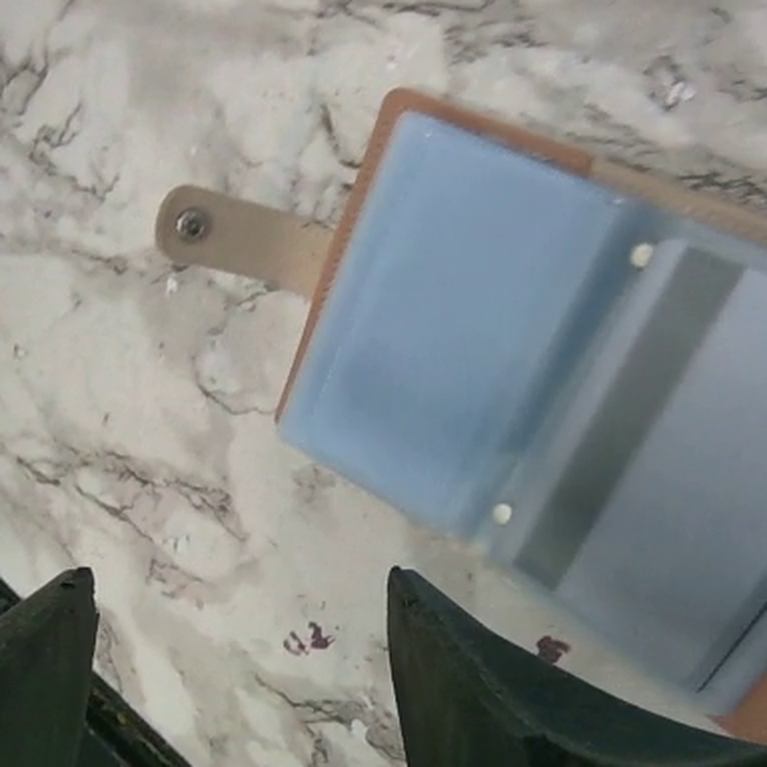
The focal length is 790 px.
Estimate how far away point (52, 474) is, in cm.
33.9
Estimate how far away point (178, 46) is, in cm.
25.2
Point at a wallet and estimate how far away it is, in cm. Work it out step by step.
Location: (626, 380)
Edge pixels: (447, 532), (673, 185)
Apparent size = √((673 − 447)² + (532 − 185)²) = 414 px
Actual size ≈ 9.9 cm
Depth = focal length × actual size / apparent size = 790 × 9.9 / 414 = 18.9 cm
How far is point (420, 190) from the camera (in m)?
0.196
